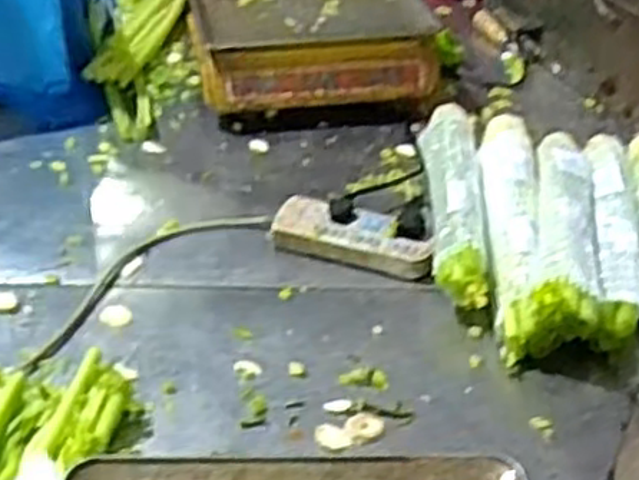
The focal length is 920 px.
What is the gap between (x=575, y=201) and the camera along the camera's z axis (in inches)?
39.30

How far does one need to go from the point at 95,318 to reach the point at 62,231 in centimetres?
16.4

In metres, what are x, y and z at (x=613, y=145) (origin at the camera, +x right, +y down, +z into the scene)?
(0.366, -0.117, 1.143)

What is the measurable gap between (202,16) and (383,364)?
657mm

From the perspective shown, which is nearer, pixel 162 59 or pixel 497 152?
pixel 497 152

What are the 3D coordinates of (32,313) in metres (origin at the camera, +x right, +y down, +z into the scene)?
(-0.290, 0.074, 0.926)

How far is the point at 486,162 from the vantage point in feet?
3.628

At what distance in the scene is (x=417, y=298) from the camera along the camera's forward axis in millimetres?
973

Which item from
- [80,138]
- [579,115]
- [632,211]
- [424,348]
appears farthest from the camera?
[579,115]

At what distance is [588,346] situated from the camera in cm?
89.3

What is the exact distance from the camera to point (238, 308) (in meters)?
0.950

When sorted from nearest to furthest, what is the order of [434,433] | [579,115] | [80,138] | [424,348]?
1. [434,433]
2. [424,348]
3. [80,138]
4. [579,115]

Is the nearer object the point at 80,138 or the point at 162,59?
the point at 80,138

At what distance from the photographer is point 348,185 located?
1134mm

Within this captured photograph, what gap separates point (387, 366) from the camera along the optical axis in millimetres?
882

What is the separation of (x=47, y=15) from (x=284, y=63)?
32.4cm

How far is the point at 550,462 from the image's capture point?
794mm

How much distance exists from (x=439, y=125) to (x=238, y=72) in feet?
0.924

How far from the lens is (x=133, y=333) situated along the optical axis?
91.0 centimetres

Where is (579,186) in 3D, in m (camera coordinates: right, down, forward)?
(0.292, -0.059, 1.032)

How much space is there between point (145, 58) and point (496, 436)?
85.1 centimetres

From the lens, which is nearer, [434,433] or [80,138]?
[434,433]

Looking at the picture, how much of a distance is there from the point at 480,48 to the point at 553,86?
0.561 feet
